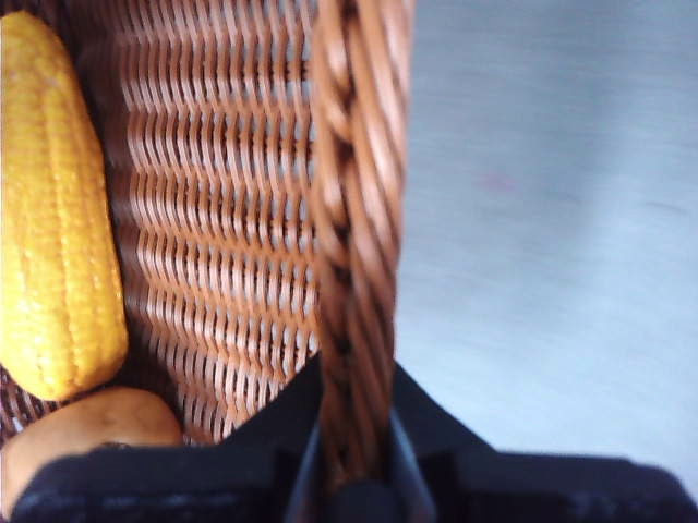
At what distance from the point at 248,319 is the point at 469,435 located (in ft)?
0.361

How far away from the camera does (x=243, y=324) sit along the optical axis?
0.584 ft

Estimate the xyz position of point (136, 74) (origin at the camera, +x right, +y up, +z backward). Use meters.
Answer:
(-0.081, 0.068, -0.181)

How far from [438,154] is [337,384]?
0.222 meters

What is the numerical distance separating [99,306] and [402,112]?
0.154m

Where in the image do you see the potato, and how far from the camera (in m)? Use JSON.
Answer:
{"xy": [82, 435], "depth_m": 0.172}

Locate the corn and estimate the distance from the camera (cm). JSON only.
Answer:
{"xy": [55, 206], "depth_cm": 17.6}

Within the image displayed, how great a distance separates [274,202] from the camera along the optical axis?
0.544 ft

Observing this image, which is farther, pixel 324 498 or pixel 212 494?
pixel 324 498

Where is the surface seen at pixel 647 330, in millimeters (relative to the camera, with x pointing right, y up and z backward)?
(168, -41, -286)

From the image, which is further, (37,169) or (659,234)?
(659,234)

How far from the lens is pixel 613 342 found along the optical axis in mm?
292

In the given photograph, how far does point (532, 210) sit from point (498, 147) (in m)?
0.042

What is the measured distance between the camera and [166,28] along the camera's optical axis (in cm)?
17.2

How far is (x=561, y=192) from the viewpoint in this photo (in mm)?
282

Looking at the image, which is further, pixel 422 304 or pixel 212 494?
pixel 422 304

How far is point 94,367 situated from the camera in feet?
0.608

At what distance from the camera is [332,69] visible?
3.22 inches

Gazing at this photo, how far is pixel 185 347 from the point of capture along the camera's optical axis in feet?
0.623
